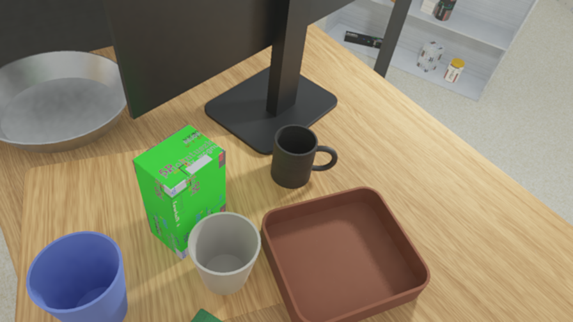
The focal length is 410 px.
From the lens, the cup at (80, 278) is about 0.48 m away.
Measured from the camera, the farther of the mug at (297, 165) and the box at (181, 185) is the mug.
Of the spot at (299, 236) and the spot at (155, 15), the one in front from the camera's view is the spot at (155, 15).
The spot at (178, 239) is at a depth of 0.51 m.
From the lens, the spot at (425, 47) is about 1.96 m away.
The photo places the spot at (172, 66) at a depth of 0.51 m.
